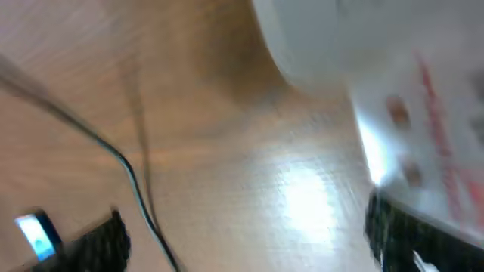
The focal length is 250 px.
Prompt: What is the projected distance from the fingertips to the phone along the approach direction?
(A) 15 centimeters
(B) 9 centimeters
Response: A

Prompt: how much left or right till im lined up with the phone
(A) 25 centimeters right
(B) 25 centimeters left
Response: B

